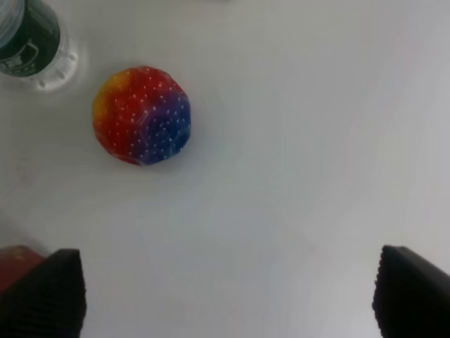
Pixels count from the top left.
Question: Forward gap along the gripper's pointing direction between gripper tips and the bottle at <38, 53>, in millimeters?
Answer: 198 millimeters

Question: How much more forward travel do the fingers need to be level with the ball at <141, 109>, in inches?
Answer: 6.4 inches

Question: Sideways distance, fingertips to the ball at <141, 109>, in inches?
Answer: left 2.2 inches

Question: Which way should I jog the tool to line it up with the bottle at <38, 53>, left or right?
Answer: left

